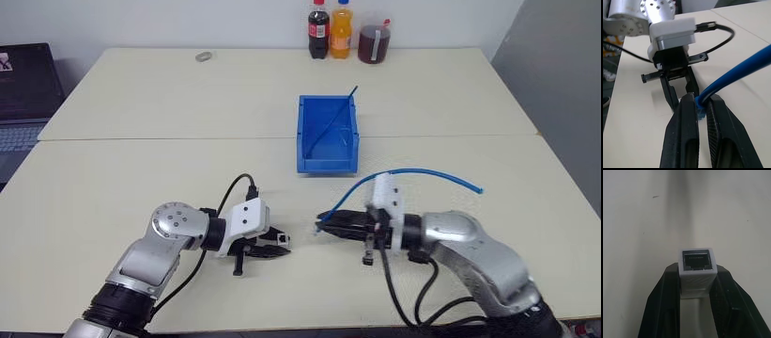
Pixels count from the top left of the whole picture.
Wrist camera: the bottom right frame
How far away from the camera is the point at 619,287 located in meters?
0.099

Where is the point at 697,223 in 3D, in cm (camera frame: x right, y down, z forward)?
(1.0, -3.0, 13.3)

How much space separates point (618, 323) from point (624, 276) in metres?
0.032

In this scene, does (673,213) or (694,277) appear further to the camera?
(673,213)

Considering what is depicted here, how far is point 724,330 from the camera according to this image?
6.6 centimetres

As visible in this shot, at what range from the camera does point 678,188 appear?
0.508ft

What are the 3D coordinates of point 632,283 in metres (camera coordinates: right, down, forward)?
(-0.040, 0.022, 0.100)

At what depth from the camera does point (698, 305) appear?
0.092m

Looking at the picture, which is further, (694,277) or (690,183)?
(690,183)

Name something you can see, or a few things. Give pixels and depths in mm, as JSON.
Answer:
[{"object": "white coupler", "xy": [697, 268], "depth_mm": 74}]

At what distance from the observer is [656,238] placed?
122 mm

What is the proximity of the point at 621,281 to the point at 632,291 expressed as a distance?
0.012 m

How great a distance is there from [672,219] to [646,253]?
0.141 feet

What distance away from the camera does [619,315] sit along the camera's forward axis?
90 mm

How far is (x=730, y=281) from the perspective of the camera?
0.071 m

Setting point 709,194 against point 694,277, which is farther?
point 709,194

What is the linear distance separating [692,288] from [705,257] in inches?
0.84

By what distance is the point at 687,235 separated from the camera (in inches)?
4.95
